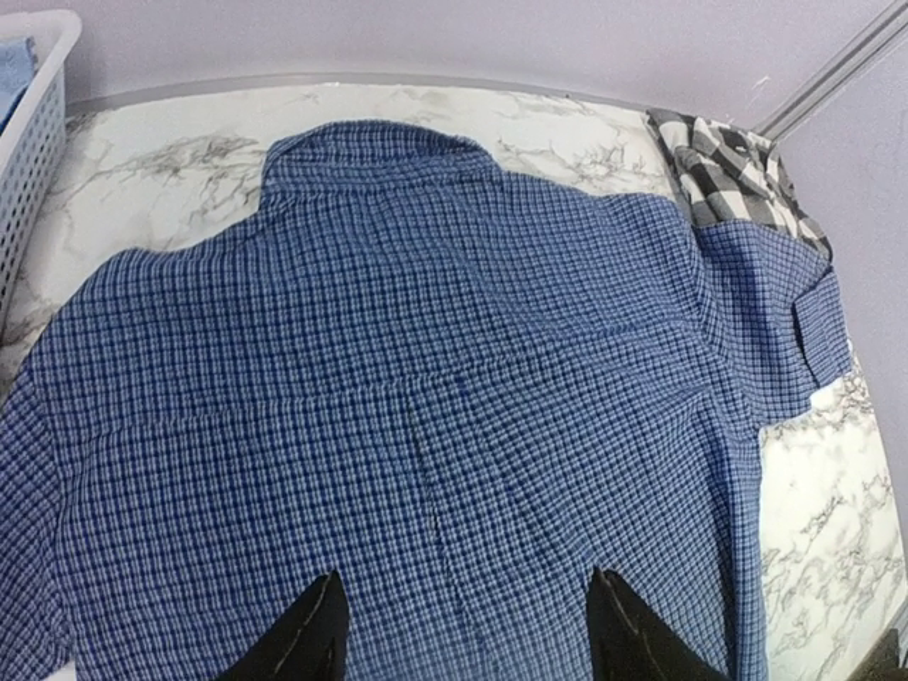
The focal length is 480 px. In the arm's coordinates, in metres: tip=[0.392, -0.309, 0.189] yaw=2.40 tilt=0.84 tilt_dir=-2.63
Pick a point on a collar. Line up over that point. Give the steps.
Collar: pixel (348, 155)
Where the gripper would land: (367, 549)
Offset right in the picture ~ -0.031 m
Offset up in the picture ~ 0.269 m
Picture right, in the arm's axes = (cos(yaw), sin(yaw)) = (cos(2.40), sin(2.40)) = (-0.737, 0.675)
Picture up, in the arm's axes = (-sin(yaw), cos(yaw)) = (-0.675, -0.737)
Move = offset right * picture right + offset up * picture up = -0.031 * (-0.737, 0.675) + 0.269 * (-0.675, -0.737) = (-0.159, -0.219) m
New position = tip + move = (0.392, -0.309) + (-0.159, -0.219) = (0.233, -0.528) m
Distance to move = sqrt((-0.159)**2 + (-0.219)**2) = 0.271 m
Already lined up (within 0.02 m)? 0.271 >= 0.02, so no
